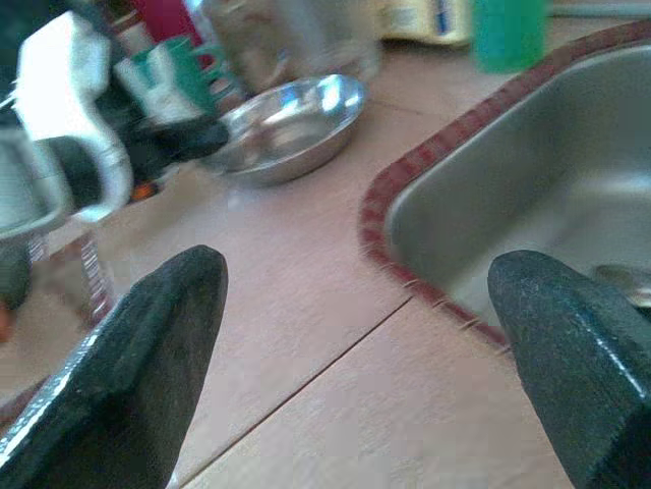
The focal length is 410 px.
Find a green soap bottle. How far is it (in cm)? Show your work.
Pixel: (510, 25)
Edges: (475, 36), (543, 36)
Size in pixels = 543 - 475 = 68 px
Actual size ~ 5.3 cm
Depth = focal length * actual size / size in pixels = 410 * 5.3 / 68 = 32.0 cm
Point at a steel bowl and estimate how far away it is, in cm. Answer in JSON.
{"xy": [297, 124], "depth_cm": 41.2}
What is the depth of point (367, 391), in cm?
18.1
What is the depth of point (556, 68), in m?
0.344
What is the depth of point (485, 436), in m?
0.153
